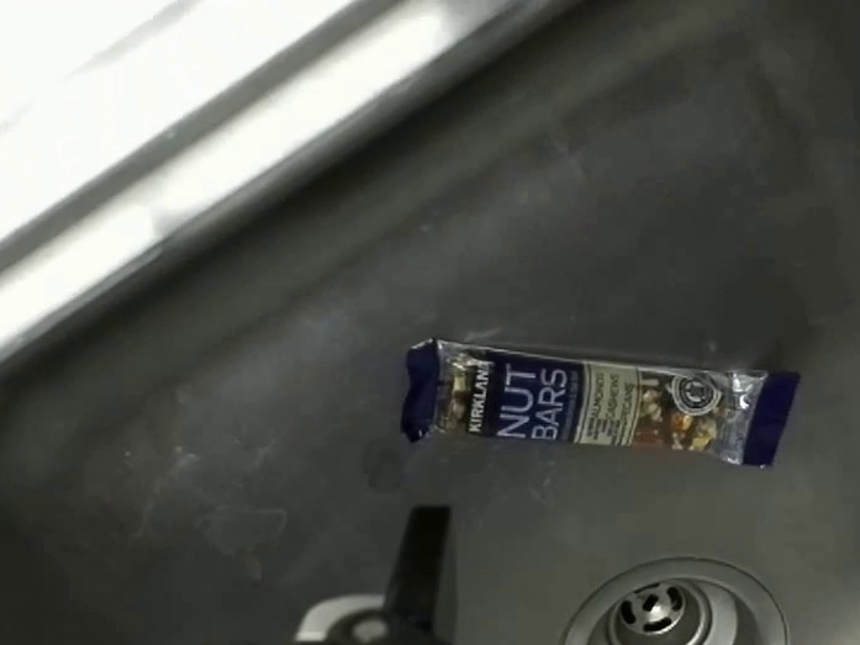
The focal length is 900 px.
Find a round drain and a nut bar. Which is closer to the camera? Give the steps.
Round drain: at (674, 643), depth ≈ 46.7 cm
Nut bar: at (494, 392), depth ≈ 35.6 cm
Comparison: 35.6 < 46.7
Answer: nut bar
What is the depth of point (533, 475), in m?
0.393
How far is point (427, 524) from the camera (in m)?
0.150
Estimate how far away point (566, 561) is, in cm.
41.2
